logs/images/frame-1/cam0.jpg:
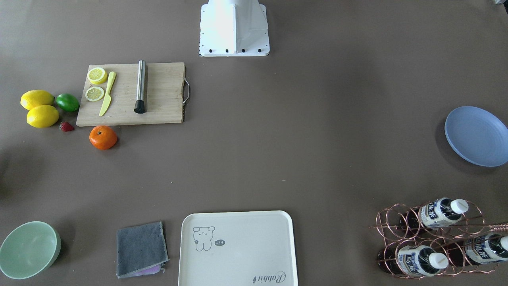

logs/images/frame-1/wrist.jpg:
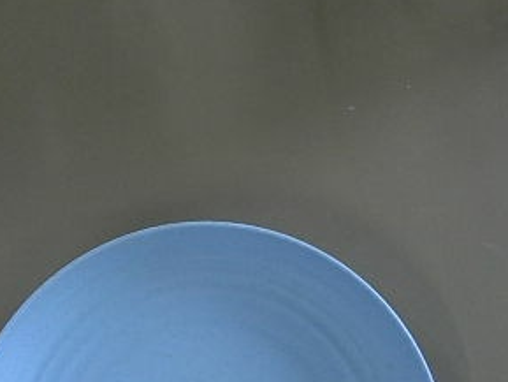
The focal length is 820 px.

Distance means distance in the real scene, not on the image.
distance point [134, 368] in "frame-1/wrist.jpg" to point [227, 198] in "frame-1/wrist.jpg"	0.10 metres
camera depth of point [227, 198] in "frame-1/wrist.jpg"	0.42 metres
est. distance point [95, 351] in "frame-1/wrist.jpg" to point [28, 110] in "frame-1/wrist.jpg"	0.13 metres
